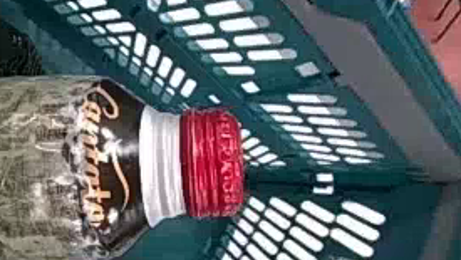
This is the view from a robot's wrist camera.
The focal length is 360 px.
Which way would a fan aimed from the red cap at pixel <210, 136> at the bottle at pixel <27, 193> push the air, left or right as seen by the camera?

Left

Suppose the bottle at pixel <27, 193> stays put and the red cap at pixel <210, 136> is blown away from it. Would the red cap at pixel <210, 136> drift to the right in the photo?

Yes

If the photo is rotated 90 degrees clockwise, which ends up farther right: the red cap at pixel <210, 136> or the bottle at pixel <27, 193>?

The red cap

